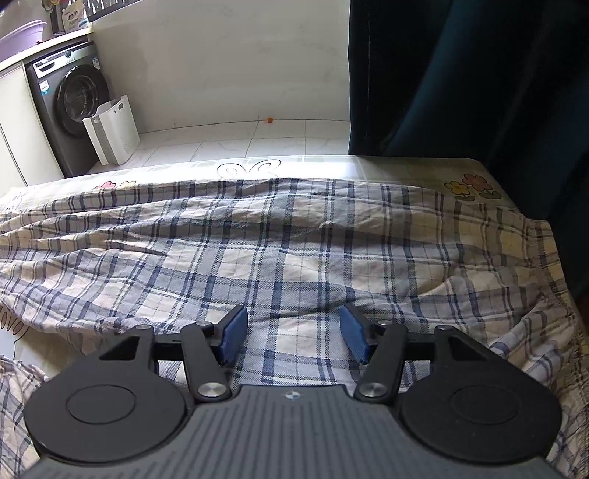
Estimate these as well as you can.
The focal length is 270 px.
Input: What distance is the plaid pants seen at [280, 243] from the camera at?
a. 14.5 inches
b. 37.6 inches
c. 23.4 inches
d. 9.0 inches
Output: d
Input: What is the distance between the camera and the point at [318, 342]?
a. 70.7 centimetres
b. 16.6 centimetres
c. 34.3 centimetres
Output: b
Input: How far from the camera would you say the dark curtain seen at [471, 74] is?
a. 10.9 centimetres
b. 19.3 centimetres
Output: b
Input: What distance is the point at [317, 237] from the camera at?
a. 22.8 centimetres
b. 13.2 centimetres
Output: a
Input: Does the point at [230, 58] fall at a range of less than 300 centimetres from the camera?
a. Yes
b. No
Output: a
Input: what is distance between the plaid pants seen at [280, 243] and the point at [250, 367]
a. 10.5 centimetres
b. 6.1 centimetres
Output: a
